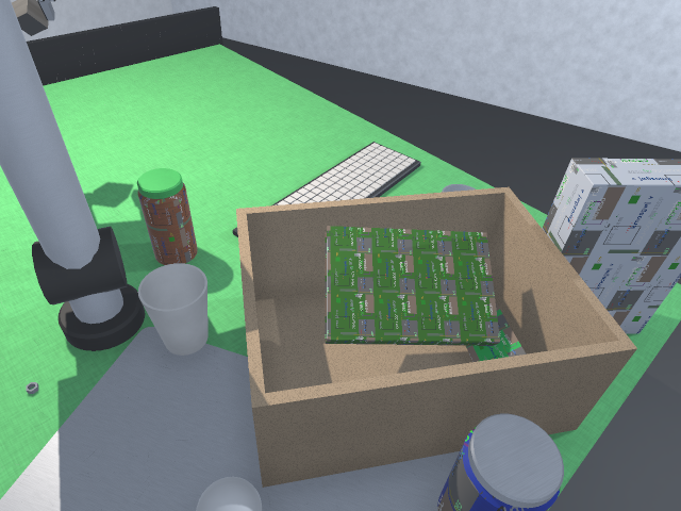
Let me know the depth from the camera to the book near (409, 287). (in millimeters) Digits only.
608

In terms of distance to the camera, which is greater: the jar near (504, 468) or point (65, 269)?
point (65, 269)

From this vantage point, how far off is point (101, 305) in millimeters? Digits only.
655

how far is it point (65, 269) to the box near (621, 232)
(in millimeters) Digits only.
688

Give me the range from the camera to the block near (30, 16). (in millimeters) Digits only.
735

